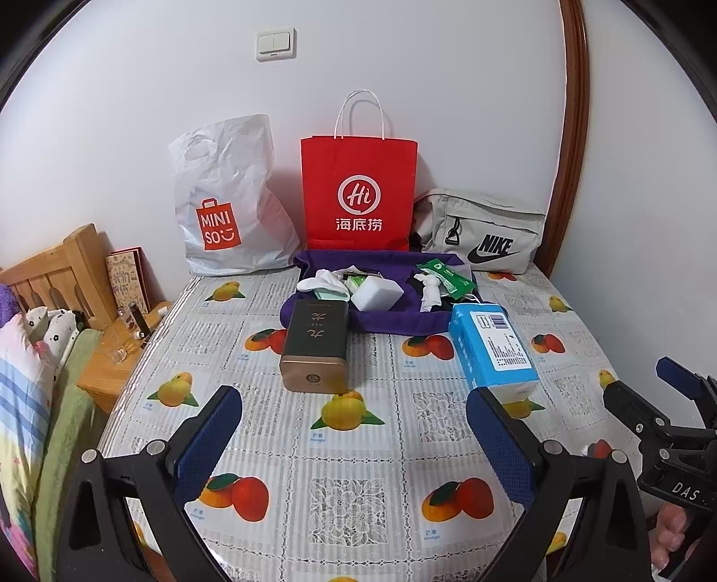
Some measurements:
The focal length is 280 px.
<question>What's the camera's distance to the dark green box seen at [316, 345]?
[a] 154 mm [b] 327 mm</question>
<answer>[b]</answer>
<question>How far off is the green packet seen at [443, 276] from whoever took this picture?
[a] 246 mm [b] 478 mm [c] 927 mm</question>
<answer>[b]</answer>
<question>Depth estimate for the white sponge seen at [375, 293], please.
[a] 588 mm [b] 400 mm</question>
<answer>[b]</answer>
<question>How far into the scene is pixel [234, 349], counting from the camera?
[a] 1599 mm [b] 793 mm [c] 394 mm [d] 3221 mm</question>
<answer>[c]</answer>
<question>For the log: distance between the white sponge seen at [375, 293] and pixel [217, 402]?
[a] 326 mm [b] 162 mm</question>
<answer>[a]</answer>
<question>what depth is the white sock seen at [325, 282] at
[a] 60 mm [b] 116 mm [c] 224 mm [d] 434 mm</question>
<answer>[d]</answer>
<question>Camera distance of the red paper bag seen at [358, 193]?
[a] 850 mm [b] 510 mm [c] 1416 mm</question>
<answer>[b]</answer>
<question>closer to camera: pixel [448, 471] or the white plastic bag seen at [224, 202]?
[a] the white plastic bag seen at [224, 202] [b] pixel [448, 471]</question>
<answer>[b]</answer>
